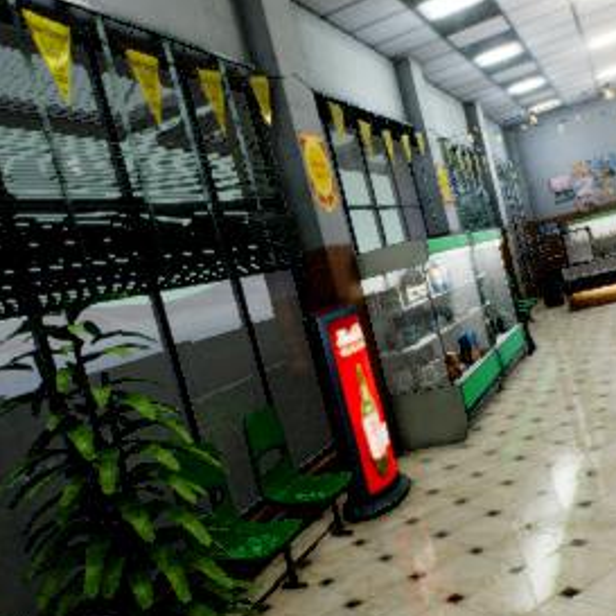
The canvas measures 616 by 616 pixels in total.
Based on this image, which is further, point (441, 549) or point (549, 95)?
point (549, 95)

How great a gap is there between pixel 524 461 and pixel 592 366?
375 cm

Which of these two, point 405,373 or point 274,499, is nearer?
point 274,499

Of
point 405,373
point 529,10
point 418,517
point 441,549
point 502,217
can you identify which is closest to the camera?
point 441,549

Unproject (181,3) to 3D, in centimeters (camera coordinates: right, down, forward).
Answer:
(-101, -243, 595)

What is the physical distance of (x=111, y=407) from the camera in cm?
323

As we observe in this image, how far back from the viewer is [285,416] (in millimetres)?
6414

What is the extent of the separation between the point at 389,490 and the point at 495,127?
1577 centimetres

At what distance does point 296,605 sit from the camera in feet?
14.4

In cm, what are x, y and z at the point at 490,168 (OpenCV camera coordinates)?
(407, -305, 1608)

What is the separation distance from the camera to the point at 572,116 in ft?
66.0

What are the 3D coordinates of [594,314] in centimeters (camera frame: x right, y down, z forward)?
(573, 17, 1428)

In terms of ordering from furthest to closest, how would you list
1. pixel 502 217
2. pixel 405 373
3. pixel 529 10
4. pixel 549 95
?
pixel 549 95, pixel 502 217, pixel 529 10, pixel 405 373

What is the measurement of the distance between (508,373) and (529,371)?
0.48 metres

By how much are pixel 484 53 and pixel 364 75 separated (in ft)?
11.1

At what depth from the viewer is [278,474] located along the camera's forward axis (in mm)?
5225

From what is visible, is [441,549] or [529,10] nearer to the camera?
[441,549]

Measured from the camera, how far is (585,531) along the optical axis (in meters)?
4.38

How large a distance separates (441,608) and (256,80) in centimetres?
444

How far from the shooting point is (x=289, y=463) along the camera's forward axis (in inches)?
210

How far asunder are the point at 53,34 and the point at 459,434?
511cm

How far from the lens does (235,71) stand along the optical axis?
654cm

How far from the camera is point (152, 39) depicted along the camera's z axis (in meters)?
5.40
